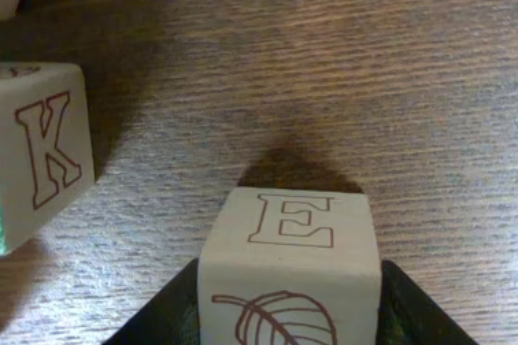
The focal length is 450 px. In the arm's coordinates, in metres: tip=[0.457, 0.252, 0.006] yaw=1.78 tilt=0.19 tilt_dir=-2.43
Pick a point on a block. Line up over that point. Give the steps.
Block: pixel (289, 278)
Going straight down, the gripper lands at: (289, 282)
Error right in the picture ≈ 0.002 m
Error up in the picture ≈ 0.013 m
Picture right, in the arm's axes = (cos(yaw), sin(yaw)) = (cos(1.78), sin(1.78)) = (-0.208, 0.978)
Picture up, in the arm's axes = (-sin(yaw), cos(yaw)) = (-0.978, -0.208)
Move = error right × picture right + error up × picture up = 0.002 × (-0.208, 0.978) + 0.013 × (-0.978, -0.208) = (-0.013, -0.001) m
Goal = tip + move = (0.457, 0.252) + (-0.013, -0.001) = (0.444, 0.251) m
Length of the move = √((-0.013)² + (-0.001)²) = 0.013 m
Lined up to begin with (within 0.02 m)? 0.013 < 0.02, so yes
